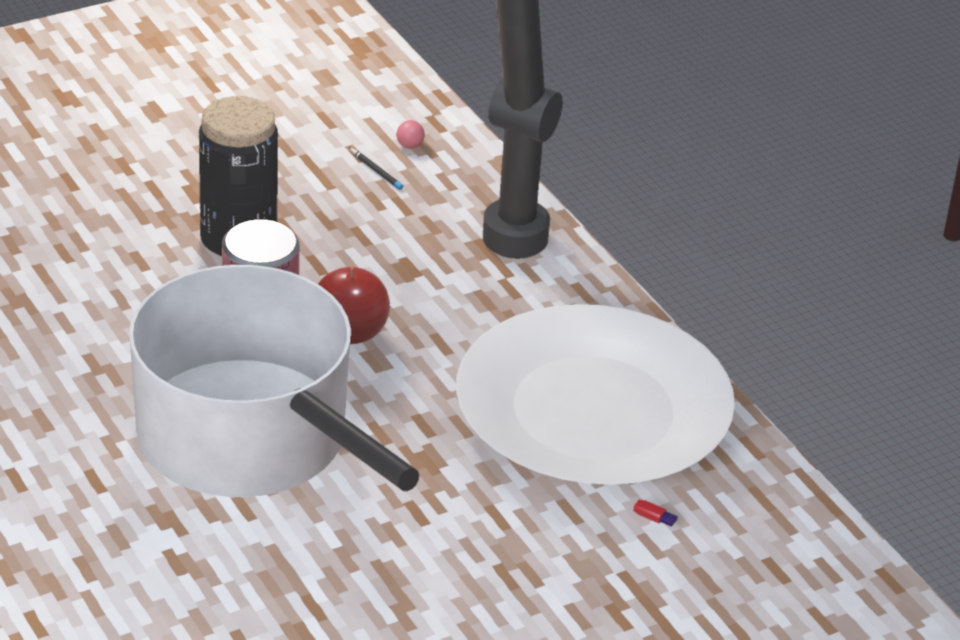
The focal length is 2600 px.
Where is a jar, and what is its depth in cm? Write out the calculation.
Pixel: (236, 167)
Edge pixels: (238, 96), (238, 224)
Size in pixels = 224 - 96 = 128 px
Real size ≈ 12.7 cm
Depth = focal length × real size / size in pixels = 2600 × 12.7 / 128 = 258.0 cm
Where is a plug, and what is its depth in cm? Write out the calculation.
Pixel: (654, 512)
Edge pixels: (635, 504), (674, 521)
Size in pixels = √((674 - 635)² + (521 - 504)²) = 43 px
Real size ≈ 3.8 cm
Depth = focal length × real size / size in pixels = 2600 × 3.8 / 43 = 229.8 cm
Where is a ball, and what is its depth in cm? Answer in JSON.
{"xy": [410, 134], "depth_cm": 278.8}
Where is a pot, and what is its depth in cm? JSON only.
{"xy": [243, 359], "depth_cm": 250.7}
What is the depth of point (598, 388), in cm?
250.4
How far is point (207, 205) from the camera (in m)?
2.60
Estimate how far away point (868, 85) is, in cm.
437.3
